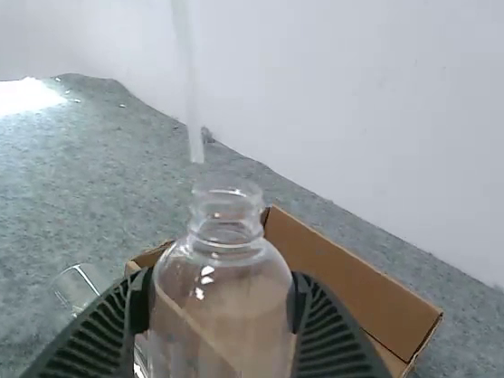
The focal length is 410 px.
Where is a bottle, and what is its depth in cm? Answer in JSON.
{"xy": [221, 344], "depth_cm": 11.0}
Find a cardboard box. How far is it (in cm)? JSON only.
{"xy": [398, 319], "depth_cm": 29.8}
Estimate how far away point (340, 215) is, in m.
0.495
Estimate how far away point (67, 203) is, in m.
0.390
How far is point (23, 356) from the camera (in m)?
0.243
